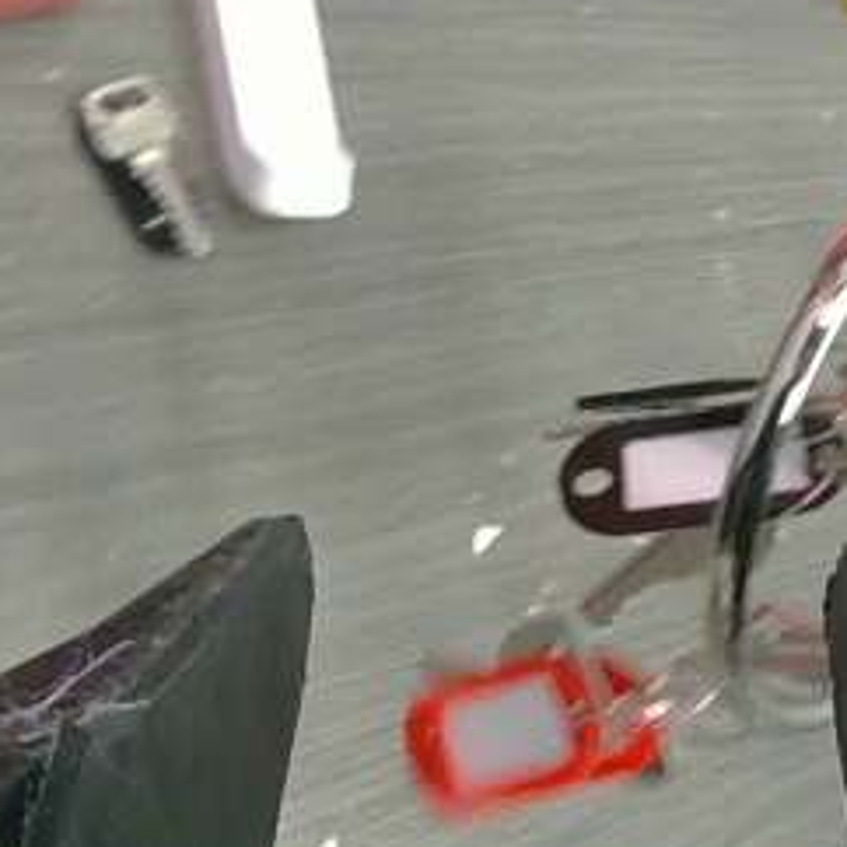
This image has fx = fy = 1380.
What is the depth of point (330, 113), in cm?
40.6
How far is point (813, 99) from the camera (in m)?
0.577
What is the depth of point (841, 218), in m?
0.572
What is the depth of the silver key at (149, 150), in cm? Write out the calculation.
Actual size ≈ 5.1 cm
Edges: (101, 86), (213, 235)
Apparent size = √((213 - 101)² + (235 - 86)²) = 186 px
Depth = focal length × actual size / apparent size = 1380 × 5.1 / 186 = 37.8 cm
